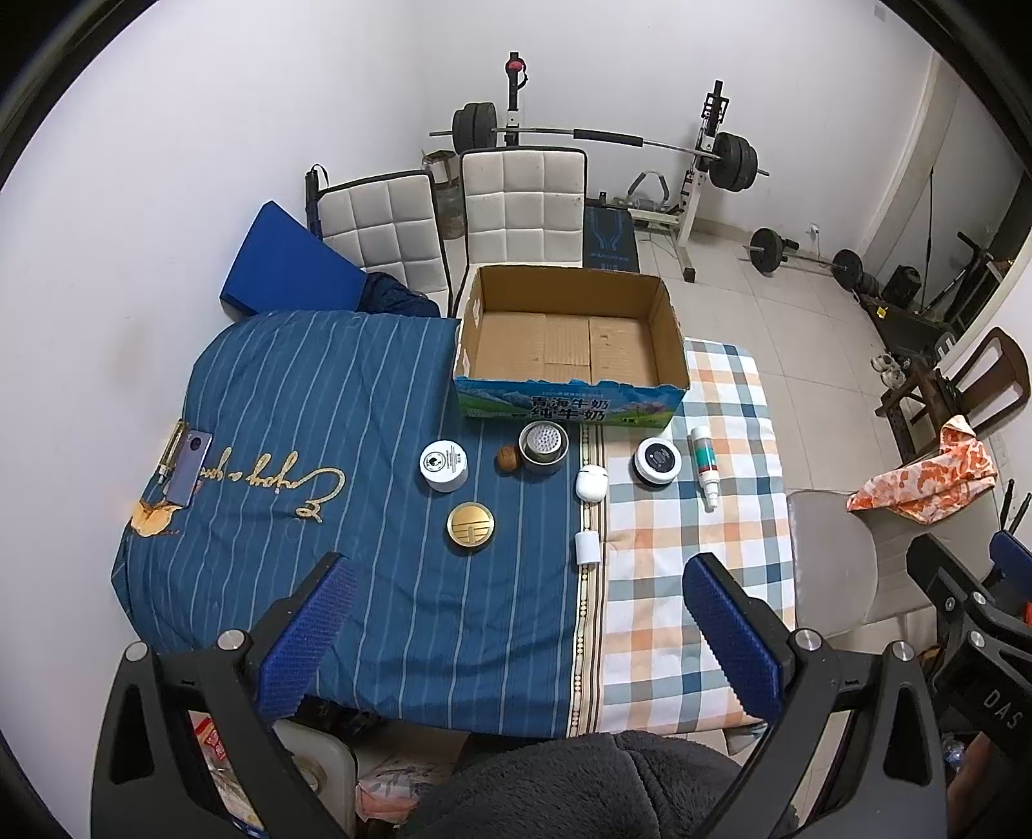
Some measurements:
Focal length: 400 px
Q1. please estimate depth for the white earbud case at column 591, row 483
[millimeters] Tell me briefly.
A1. From the lens, the white earbud case at column 591, row 483 is about 555 millimeters away.

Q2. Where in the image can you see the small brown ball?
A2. column 508, row 459

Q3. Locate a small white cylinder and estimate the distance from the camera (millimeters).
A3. column 587, row 549, 502 millimeters

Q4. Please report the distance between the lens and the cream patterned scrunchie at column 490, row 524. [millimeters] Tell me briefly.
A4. I don't see the cream patterned scrunchie anywhere in the frame.

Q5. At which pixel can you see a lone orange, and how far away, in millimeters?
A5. I can't answer that: there isn't a lone orange in the photo.

